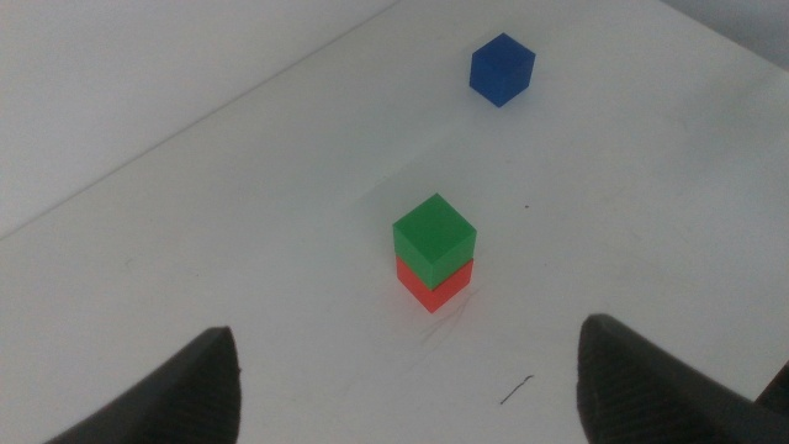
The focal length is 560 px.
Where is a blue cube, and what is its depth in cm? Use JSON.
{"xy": [502, 61], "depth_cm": 63.2}
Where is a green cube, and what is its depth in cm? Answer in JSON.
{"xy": [434, 233], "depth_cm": 43.8}
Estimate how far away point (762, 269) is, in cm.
52.7
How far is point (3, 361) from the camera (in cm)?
53.8
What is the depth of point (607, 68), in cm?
68.5
